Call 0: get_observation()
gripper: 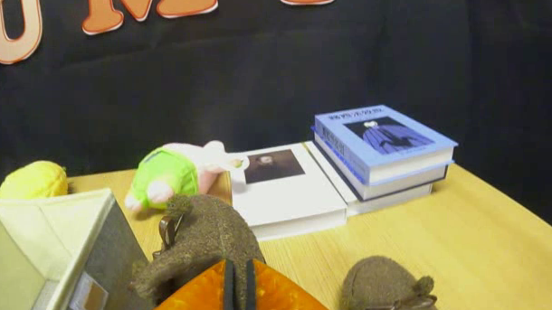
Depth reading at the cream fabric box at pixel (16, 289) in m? 0.223 m.
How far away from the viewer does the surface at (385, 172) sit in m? 0.389 m.
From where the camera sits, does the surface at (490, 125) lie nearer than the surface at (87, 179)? No.
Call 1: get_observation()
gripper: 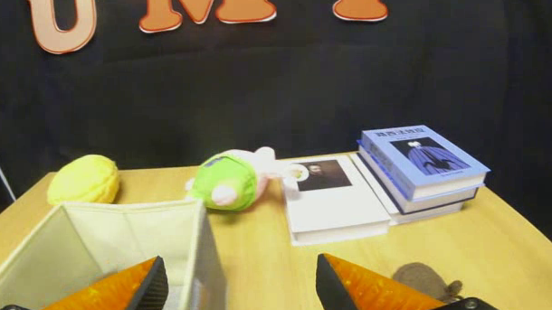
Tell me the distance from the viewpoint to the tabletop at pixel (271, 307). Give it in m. 0.331 m.
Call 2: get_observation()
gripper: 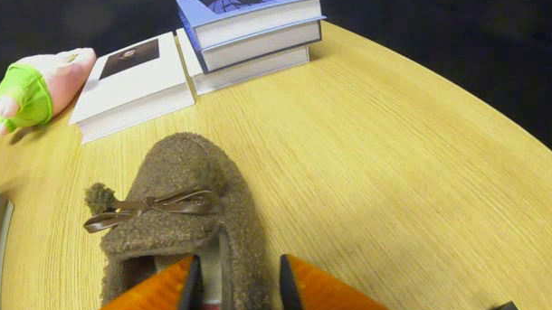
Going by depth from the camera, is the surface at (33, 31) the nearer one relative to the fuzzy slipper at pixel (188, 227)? No.
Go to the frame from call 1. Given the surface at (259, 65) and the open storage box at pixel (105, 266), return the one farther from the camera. The surface at (259, 65).
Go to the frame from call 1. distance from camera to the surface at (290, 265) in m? 0.406 m.
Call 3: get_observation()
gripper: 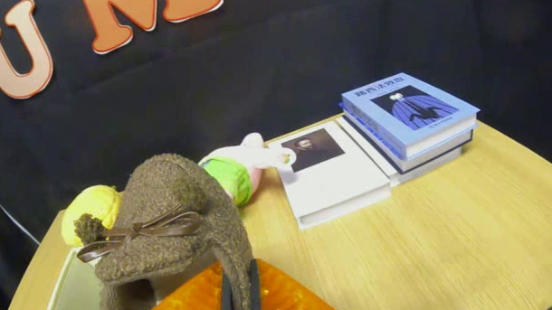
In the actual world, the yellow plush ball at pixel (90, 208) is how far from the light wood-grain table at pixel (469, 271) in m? 0.687 m.
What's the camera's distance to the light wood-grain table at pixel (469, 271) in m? 0.290 m.
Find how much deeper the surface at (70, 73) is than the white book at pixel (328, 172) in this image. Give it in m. 0.102 m.
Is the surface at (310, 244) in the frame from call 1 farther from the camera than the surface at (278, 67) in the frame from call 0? No.
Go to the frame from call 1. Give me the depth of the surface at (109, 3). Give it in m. 0.594 m.
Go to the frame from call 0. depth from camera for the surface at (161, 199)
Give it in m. 0.412 m.
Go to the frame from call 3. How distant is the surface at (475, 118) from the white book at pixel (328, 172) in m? 0.279 m.
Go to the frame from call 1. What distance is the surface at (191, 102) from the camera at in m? 0.752 m.
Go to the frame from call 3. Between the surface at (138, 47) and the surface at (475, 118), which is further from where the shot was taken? The surface at (138, 47).
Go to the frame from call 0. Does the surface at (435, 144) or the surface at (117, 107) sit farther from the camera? The surface at (117, 107).
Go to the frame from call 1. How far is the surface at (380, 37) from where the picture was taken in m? 0.715 m.
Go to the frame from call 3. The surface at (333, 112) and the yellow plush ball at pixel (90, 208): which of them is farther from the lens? The surface at (333, 112).
